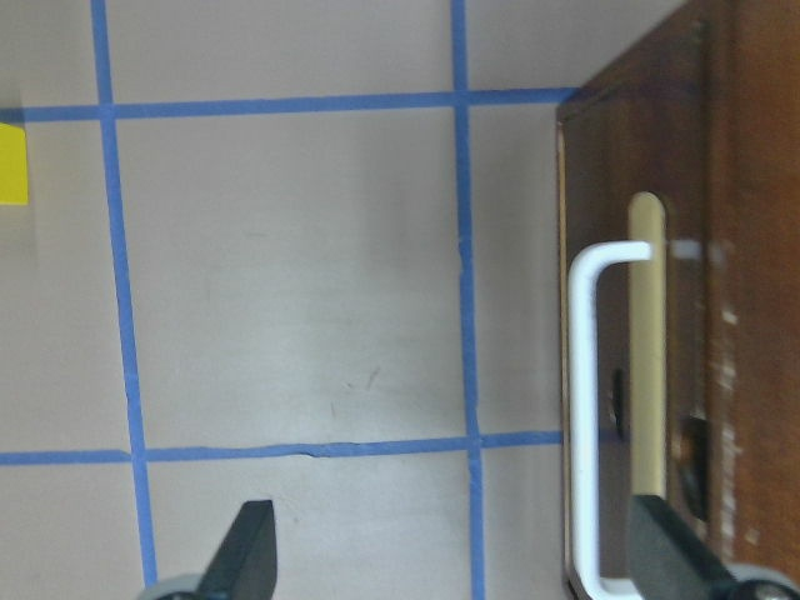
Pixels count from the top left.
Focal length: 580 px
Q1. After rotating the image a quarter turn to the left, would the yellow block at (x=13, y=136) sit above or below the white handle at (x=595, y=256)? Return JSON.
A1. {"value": "below"}

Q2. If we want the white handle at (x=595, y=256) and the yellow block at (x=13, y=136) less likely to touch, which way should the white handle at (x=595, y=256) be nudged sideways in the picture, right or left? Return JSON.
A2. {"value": "right"}

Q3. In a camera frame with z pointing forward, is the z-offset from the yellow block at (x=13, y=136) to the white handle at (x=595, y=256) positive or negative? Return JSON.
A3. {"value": "negative"}

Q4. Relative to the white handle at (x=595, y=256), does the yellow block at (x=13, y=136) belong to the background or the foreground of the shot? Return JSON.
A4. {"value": "the background"}

